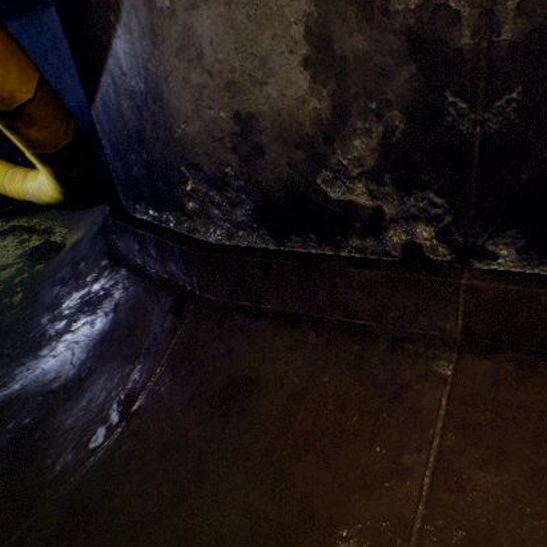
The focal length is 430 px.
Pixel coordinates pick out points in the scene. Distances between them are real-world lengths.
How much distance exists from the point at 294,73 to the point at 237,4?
0.94ft

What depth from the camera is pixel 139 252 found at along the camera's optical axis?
2587 millimetres

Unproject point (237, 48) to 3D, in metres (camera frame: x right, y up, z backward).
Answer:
(-0.11, 0.79, -1.58)

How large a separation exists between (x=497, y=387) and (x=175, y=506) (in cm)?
113

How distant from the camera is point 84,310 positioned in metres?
2.55

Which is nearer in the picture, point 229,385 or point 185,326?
point 229,385

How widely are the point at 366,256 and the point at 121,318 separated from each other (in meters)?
1.34

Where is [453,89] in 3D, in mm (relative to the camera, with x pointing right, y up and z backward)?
(547, 550, -1265)

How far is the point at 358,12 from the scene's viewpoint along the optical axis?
1322 mm

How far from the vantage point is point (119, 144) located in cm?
245

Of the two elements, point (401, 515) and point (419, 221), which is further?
point (419, 221)

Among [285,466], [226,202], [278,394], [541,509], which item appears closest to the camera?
[541,509]

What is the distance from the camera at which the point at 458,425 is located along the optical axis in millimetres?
1276

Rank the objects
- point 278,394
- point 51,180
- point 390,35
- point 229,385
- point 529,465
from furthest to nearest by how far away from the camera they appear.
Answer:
1. point 51,180
2. point 229,385
3. point 278,394
4. point 390,35
5. point 529,465

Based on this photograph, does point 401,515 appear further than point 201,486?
No

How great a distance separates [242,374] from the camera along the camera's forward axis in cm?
172

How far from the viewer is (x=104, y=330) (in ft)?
7.59

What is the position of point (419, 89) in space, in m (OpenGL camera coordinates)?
(0.46, 0.57, -1.32)

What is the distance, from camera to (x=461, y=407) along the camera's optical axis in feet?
4.27

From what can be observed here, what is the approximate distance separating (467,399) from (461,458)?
0.19 meters

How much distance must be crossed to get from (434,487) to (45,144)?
314cm

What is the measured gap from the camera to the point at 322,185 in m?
1.64

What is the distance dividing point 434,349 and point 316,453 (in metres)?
0.55
